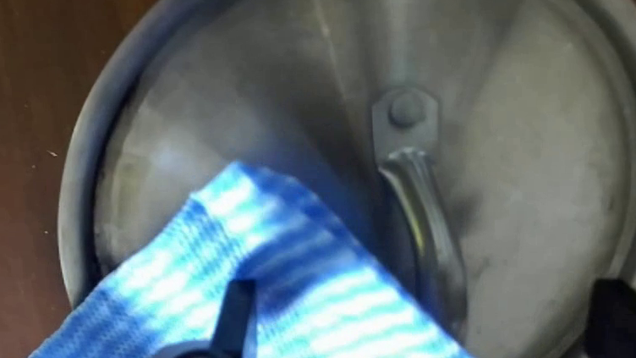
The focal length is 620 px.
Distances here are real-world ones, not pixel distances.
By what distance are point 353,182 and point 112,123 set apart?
7.0 centimetres

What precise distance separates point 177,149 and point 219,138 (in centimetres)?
1.3

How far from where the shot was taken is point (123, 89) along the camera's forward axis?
170 mm

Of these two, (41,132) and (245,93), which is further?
(41,132)

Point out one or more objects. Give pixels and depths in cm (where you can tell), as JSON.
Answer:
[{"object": "blue cloth", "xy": [346, 319]}, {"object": "silver pot lid", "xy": [515, 134], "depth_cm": 18.3}]

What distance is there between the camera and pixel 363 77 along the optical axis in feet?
0.566

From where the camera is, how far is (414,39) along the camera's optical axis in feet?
0.562

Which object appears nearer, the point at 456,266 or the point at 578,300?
the point at 456,266

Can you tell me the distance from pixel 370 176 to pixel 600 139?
75 mm

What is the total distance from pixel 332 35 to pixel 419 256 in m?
0.064

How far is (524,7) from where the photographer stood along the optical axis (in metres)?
0.175

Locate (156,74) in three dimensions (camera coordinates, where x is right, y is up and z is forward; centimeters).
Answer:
(-4.4, 2.8, 17.1)

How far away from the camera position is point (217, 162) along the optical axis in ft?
0.581

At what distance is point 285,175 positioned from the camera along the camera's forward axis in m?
0.178

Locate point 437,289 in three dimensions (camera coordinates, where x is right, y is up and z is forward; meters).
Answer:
(0.033, -0.031, 0.170)

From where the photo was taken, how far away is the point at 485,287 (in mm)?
198

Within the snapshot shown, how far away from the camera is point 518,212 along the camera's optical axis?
0.627 feet

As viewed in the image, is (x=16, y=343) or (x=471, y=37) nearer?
(x=471, y=37)
